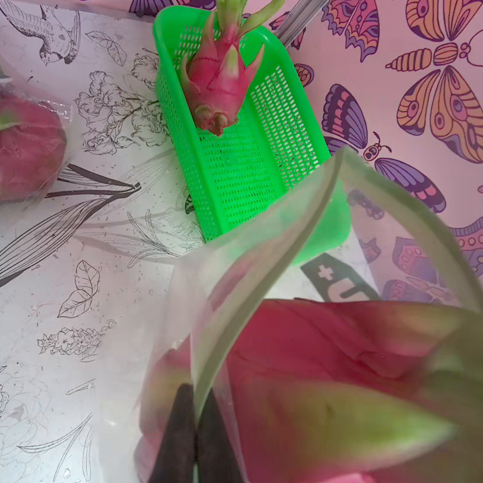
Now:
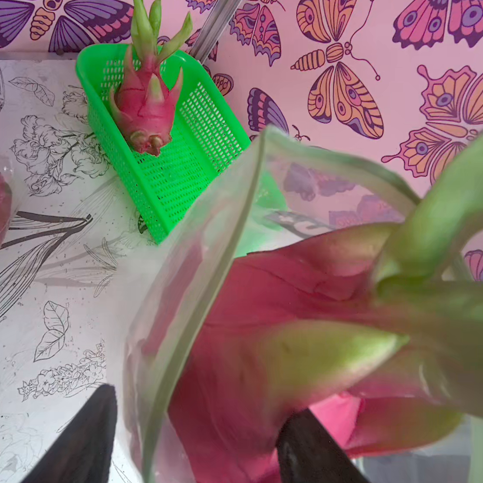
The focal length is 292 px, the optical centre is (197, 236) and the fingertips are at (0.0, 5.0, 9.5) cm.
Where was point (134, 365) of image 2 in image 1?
[155, 355]
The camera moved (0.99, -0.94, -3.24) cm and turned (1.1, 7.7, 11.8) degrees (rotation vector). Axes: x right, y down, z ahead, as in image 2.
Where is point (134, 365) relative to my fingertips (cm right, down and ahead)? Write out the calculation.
Match in image 1: (155, 355)
Lens distortion: small, but non-square pixels can throw off triangulation
Depth by eye ≈ 10.7 cm
Right of the camera ≈ -2.3 cm
Down from the camera ≈ 4.4 cm
From the fingertips = (right, down, depth) − fingertips = (-2.3, 4.4, 10.7) − (0.0, 5.0, 9.5) = (-2.3, -0.6, 1.2) cm
Would the fingertips close on that exact spot? maybe
